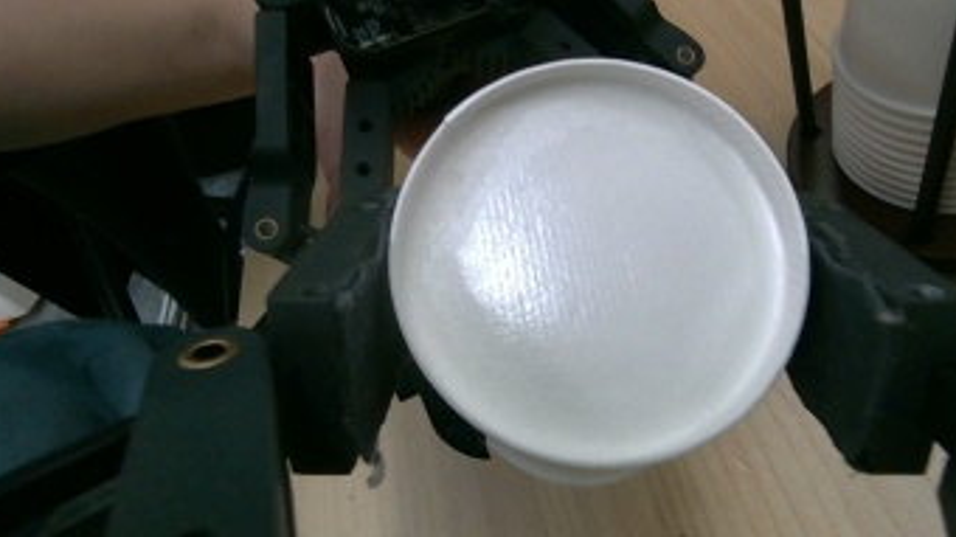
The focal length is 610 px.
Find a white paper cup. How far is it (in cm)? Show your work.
Position in the image: (600, 265)
Edges: (455, 406), (741, 120)
Size in pixels = √((741 − 455)² + (406 − 120)²) = 404 px
Real size ≈ 5.3 cm
Distance = focal length × real size ÷ size in pixels = 610 × 5.3 ÷ 404 = 8.0 cm
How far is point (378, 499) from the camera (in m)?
0.235
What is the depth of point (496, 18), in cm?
14.2
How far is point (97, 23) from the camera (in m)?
0.242
